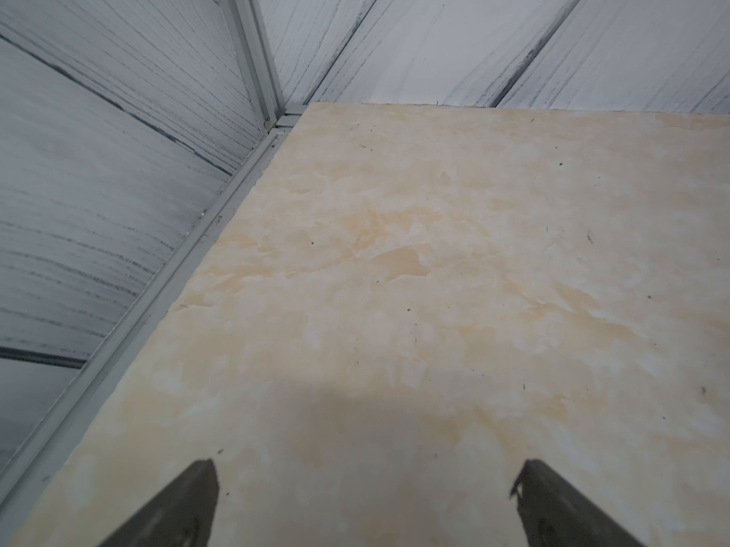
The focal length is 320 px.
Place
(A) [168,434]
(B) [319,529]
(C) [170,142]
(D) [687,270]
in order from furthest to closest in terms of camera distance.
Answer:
(C) [170,142]
(D) [687,270]
(A) [168,434]
(B) [319,529]

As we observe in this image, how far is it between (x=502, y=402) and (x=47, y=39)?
1.241 ft

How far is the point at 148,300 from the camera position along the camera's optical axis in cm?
24.2

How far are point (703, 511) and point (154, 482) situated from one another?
259 millimetres

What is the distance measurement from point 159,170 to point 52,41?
0.109 m

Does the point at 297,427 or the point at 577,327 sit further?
the point at 577,327

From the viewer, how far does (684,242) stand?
237 millimetres

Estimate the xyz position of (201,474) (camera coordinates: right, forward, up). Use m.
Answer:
(-0.044, 0.082, -0.050)

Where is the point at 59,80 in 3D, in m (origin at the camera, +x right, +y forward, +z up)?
(-0.228, 0.229, 0.135)

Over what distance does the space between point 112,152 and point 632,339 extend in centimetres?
40.8

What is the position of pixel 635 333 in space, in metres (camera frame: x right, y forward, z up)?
(0.161, 0.195, -0.033)

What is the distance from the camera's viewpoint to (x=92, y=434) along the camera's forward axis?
6.71 inches

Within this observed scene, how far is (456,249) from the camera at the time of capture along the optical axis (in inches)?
9.45

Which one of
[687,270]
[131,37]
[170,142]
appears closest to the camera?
[687,270]

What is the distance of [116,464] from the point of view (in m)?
0.161

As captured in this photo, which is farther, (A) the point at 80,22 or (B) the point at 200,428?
(A) the point at 80,22

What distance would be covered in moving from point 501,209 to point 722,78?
0.298 meters

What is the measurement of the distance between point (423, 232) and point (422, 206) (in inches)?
1.16

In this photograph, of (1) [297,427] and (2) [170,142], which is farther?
(2) [170,142]

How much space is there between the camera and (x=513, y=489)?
0.494 feet

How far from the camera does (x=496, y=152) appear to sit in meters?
0.313

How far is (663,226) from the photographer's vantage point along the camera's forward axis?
0.247m

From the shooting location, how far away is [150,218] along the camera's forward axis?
306mm
